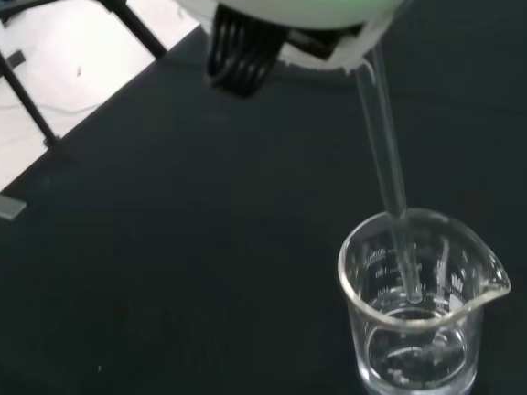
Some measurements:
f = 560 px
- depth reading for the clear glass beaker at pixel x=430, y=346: 245 mm
